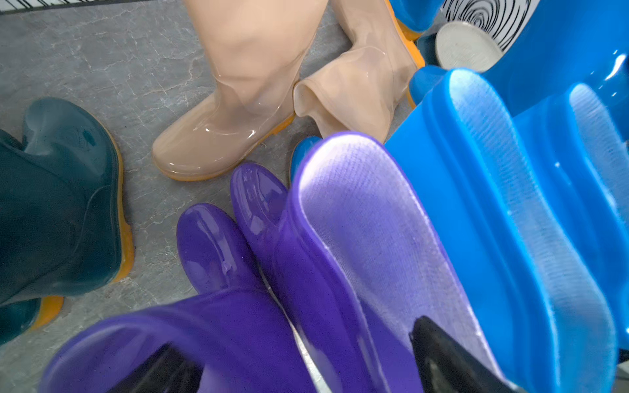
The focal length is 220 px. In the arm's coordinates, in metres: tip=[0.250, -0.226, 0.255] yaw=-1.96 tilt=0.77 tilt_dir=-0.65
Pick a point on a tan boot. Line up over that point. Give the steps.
Tan boot: at (256, 36)
Going straight down, the gripper lands at: (272, 281)
Error right in the picture ≈ -0.034 m
Error up in the picture ≈ 0.200 m
Picture right, in the arm's axes = (cos(yaw), sin(yaw)) = (cos(-1.96), sin(-1.96)) = (-0.379, -0.925)
Picture up, in the arm's axes = (-sin(yaw), cos(yaw)) = (0.925, -0.379)
Move = error right * picture right + error up * picture up = -0.034 * (-0.379, -0.925) + 0.200 * (0.925, -0.379) = (0.198, -0.044) m
Goal = tip + move = (0.250, -0.226) + (0.198, -0.044) = (0.448, -0.270) m
Distance to move = sqrt(0.198^2 + (-0.044)^2) = 0.203 m
Lined up to begin with (within 0.02 m)? 0.203 >= 0.02, so no
